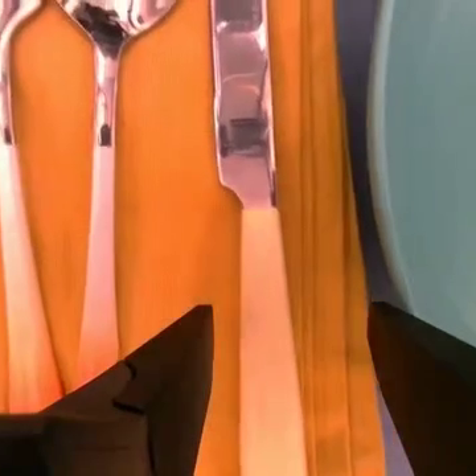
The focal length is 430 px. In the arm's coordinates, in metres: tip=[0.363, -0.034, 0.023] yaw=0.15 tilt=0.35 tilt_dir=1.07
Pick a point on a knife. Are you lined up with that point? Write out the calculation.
Knife: pixel (251, 198)
Going straight down, the gripper lands at: (271, 304)
Error right in the image ≈ -0.005 m
Error up in the image ≈ 0.031 m
Image right, in the arm's axes = (cos(yaw), sin(yaw)) = (cos(0.15), sin(0.15)) = (0.989, 0.149)
Image up, in the arm's axes = (-sin(yaw), cos(yaw)) = (-0.149, 0.989)
Move = error right · image right + error up · image up = -0.005 · (0.989, 0.149) + 0.031 · (-0.149, 0.989) = (-0.010, 0.030) m
New position = tip + move = (0.363, -0.034) + (-0.010, 0.030) = (0.353, -0.004) m
Distance to move = √((-0.010)² + 0.030²) = 0.032 m
Lined up (within 0.02 m)? 0.032 ≥ 0.02, so no
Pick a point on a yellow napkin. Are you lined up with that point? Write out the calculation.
Yellow napkin: pixel (167, 198)
Going straight down, the gripper lands at: (271, 304)
Error right in the image ≈ -0.029 m
Error up in the image ≈ 0.031 m
Image right, in the arm's axes = (cos(yaw), sin(yaw)) = (cos(0.15), sin(0.15)) = (0.989, 0.149)
Image up, in the arm's axes = (-sin(yaw), cos(yaw)) = (-0.149, 0.989)
Move = error right · image right + error up · image up = -0.029 · (0.989, 0.149) + 0.031 · (-0.149, 0.989) = (-0.033, 0.026) m
New position = tip + move = (0.363, -0.034) + (-0.033, 0.026) = (0.330, -0.008) m
Distance to move = √((-0.033)² + 0.026²) = 0.042 m
Lined up (within 0.02 m)? 0.042 ≥ 0.02, so no
